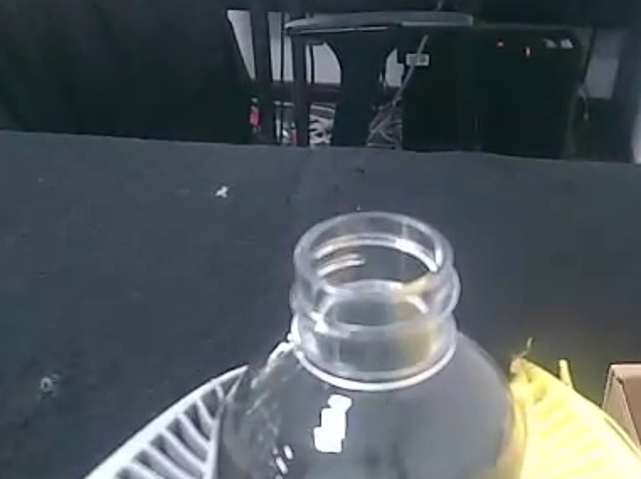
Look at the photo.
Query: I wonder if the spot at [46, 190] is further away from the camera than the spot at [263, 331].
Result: Yes.
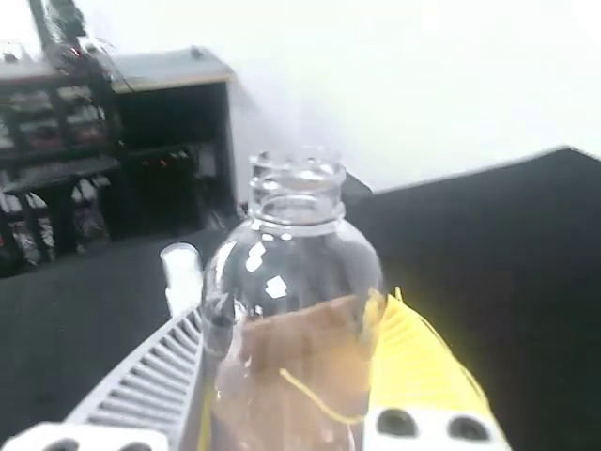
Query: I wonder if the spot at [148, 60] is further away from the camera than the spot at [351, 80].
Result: Yes.
